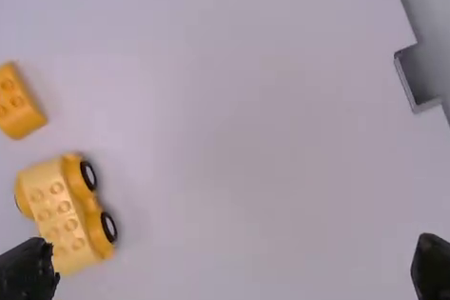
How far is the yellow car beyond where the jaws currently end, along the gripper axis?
About 16.8 cm.
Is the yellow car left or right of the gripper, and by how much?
Left by 13.8 cm.
